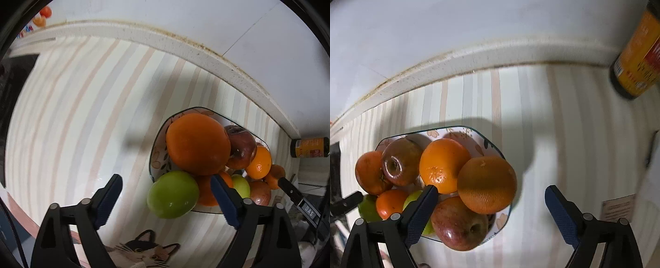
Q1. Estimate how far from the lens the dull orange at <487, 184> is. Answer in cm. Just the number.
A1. 10.3

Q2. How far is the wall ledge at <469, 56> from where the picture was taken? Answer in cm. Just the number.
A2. 17.9

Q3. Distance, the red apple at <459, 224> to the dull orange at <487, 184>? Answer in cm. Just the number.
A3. 5.1

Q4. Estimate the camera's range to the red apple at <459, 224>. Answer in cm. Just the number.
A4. 11.0

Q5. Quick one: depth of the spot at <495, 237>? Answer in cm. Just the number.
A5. 15.7

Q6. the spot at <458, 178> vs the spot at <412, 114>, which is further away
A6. spot at <412, 114>

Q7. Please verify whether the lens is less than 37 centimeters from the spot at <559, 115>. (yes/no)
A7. Yes

